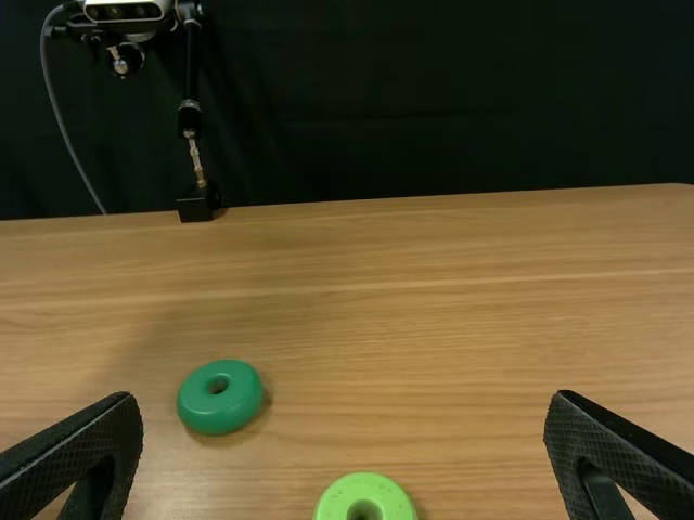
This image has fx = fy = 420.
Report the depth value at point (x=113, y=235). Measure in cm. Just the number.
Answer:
57.1
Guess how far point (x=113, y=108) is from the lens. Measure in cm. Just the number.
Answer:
66.6
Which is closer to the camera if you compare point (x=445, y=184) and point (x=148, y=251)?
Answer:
point (x=148, y=251)
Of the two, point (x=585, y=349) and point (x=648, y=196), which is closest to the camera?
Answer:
point (x=585, y=349)
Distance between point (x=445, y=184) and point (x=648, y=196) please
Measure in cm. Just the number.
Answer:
29.1
